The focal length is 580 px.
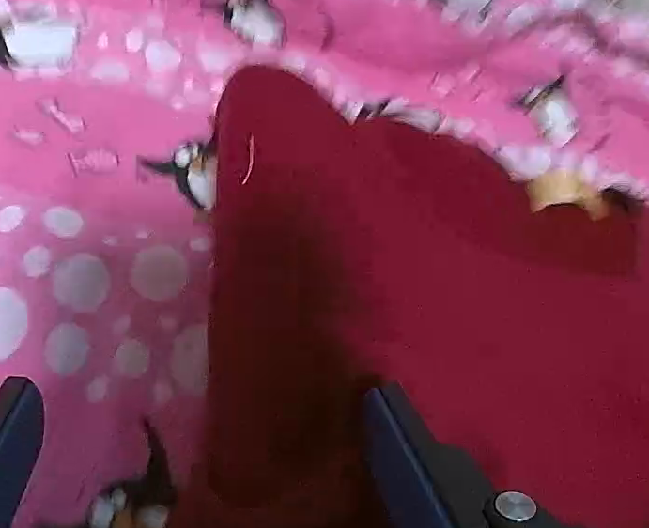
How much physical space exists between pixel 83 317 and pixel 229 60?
16.2cm

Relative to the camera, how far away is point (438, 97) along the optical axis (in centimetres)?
32.0

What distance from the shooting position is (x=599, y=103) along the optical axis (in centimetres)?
34.1

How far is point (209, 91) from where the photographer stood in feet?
0.828

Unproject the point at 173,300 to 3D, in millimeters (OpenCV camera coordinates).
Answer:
(-47, 11, 176)

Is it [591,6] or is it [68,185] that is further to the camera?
[591,6]

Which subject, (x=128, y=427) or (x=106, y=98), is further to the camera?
(x=106, y=98)

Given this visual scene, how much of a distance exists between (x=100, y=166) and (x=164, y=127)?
0.126 feet

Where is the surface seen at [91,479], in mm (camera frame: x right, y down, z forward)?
(-58, 57, 135)

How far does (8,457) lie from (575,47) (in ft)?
1.170

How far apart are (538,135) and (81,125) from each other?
0.848 feet

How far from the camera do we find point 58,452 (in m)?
0.135

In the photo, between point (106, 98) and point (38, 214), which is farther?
point (106, 98)

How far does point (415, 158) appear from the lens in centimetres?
24.7

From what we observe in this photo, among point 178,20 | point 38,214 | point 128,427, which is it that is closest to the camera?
point 128,427

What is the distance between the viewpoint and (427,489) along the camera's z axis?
0.085 meters

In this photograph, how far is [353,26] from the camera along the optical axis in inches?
11.72

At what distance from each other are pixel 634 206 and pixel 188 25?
26.8 centimetres

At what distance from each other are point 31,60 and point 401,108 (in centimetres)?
18.9

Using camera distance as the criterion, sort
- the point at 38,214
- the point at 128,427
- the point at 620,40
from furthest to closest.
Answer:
1. the point at 620,40
2. the point at 38,214
3. the point at 128,427

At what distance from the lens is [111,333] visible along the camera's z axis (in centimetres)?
16.1

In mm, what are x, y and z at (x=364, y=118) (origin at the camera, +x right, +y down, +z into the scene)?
(20, -65, 259)

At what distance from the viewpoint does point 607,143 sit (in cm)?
34.5
